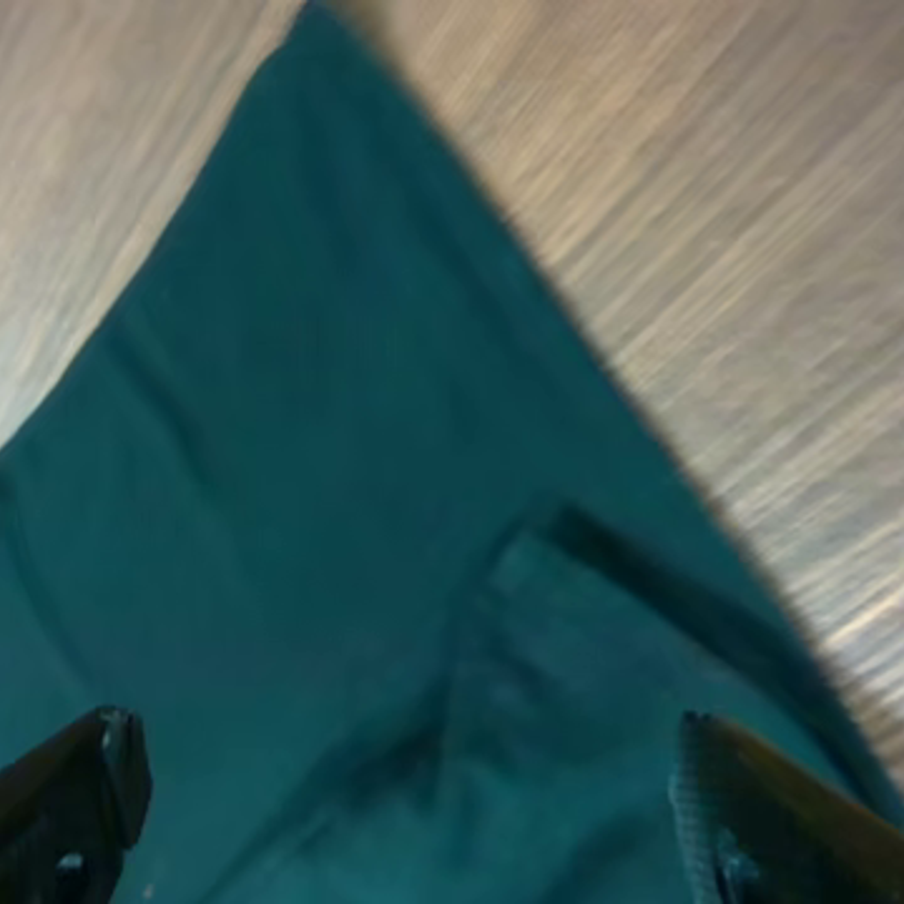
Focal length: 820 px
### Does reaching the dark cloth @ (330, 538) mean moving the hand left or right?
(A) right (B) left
B

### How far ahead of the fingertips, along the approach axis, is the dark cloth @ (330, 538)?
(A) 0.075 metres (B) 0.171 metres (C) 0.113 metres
B

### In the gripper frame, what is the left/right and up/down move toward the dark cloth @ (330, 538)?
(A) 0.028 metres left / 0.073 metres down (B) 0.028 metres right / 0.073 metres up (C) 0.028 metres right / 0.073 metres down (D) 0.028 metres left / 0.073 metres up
A

